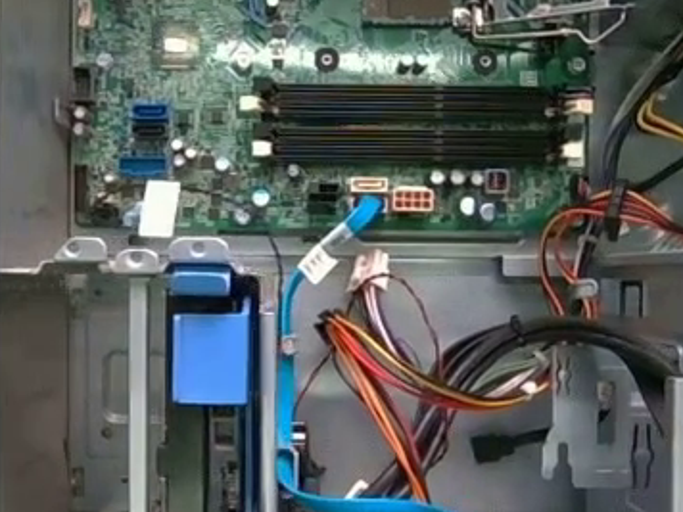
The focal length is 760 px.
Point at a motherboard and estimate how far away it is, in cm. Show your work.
Pixel: (334, 0)
Edge pixels: (75, 23), (584, 23)
Size in the image = 584 - 75 = 509 px
Real size ≈ 23.9 cm
Depth = focal length * real size / size in the image = 760 * 23.9 / 509 = 35.7 cm
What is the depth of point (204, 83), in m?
0.362
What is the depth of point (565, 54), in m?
0.362
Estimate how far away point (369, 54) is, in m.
0.363
